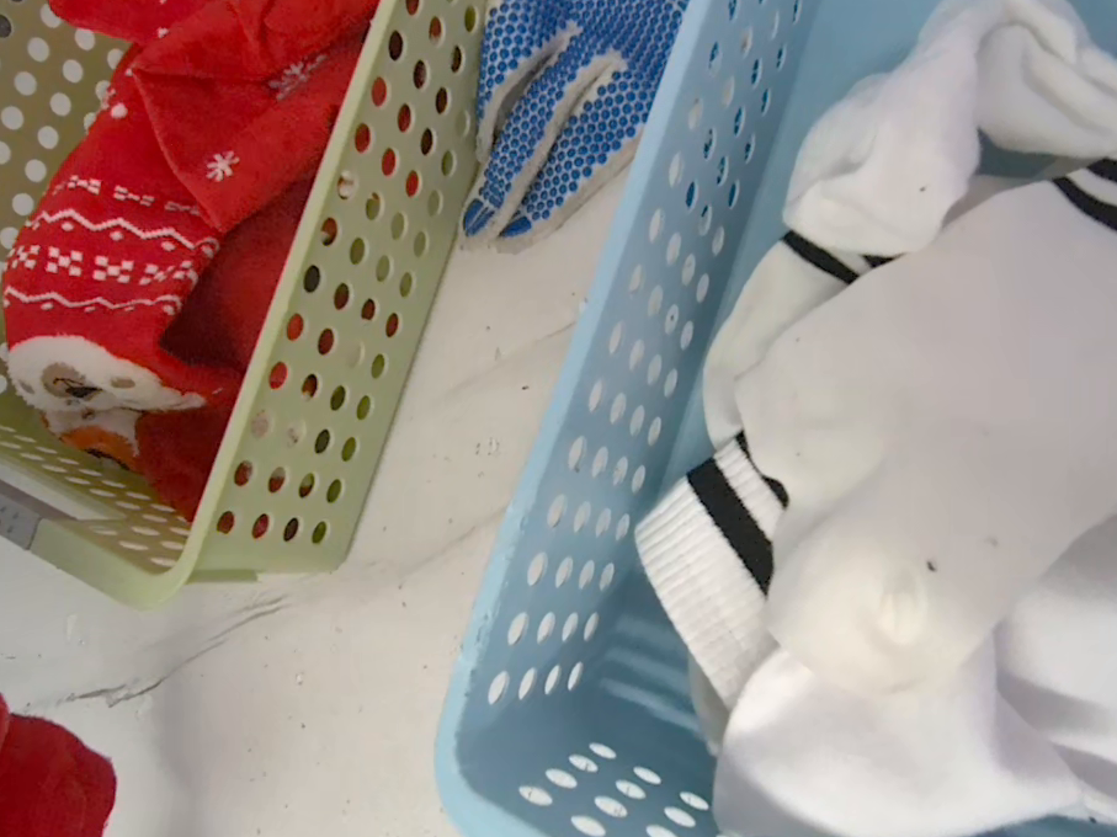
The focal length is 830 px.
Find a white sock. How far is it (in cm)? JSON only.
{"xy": [1003, 69], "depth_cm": 22.1}
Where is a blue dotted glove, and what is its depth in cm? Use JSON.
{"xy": [584, 19], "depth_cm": 31.2}
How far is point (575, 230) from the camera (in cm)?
30.7
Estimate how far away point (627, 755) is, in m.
0.247
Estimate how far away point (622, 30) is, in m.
0.308
